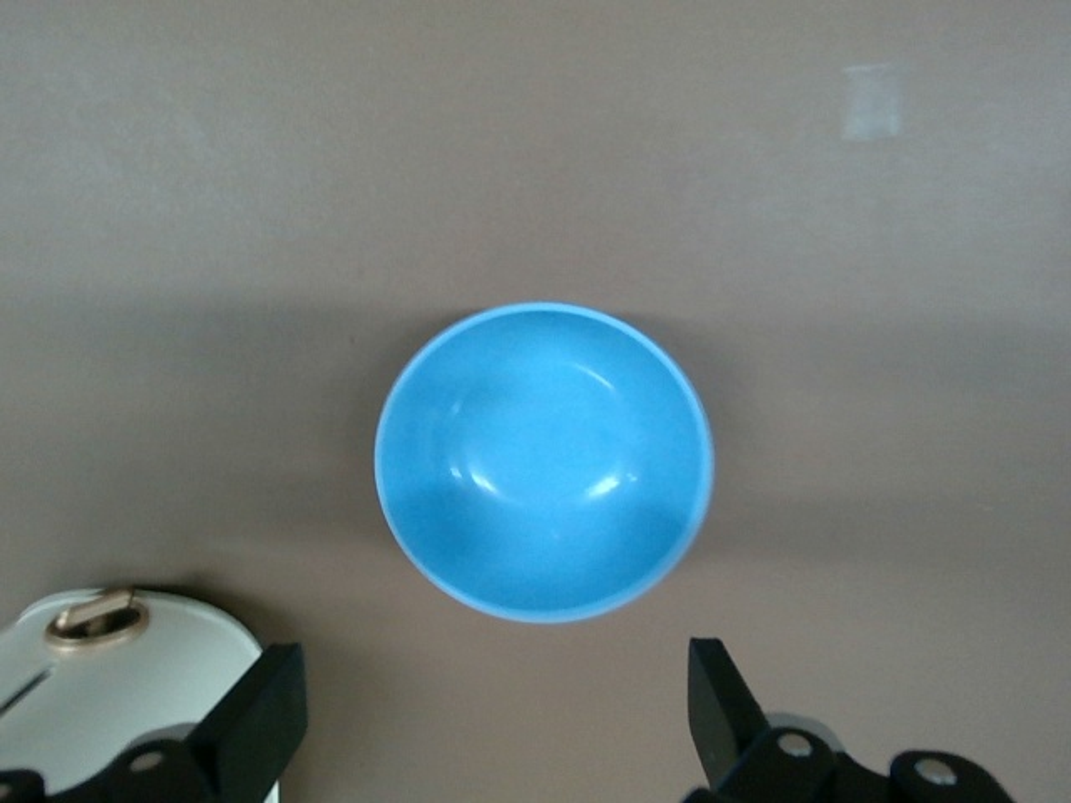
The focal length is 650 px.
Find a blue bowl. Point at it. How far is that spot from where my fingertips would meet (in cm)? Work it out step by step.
Where the fingertips would meet: at (500, 653), depth: about 16.4 cm
Blue bowl: at (544, 450), depth: about 30.4 cm
Ahead = object depth - fingertip depth = 30.4 - 16.4 = 14.0 cm
Right of the fingertips: about 1.2 cm
Down from the fingertips: about -4.3 cm
Straight-line distance = sqrt(ahead^2 + right^2 + down^2) = sqrt(14.0^2 + 1.2^2 + (-4.3)^2) = 14.7 cm
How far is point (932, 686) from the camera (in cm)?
34.2
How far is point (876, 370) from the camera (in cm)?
30.3
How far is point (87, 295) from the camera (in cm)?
30.1
